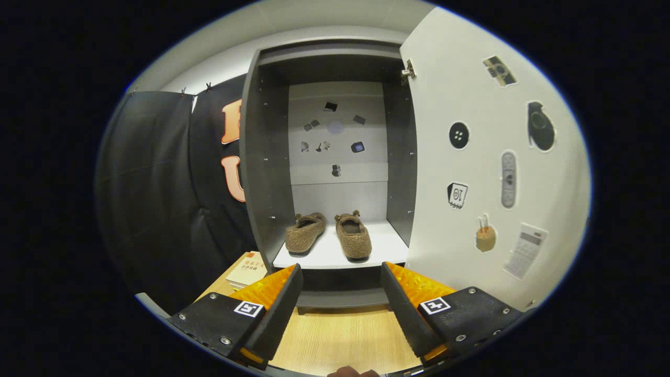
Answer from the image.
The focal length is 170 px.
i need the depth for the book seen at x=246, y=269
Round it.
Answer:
0.54 m.
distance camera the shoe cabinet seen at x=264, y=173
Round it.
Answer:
0.37 m.
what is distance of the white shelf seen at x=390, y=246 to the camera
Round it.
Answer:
0.42 m.
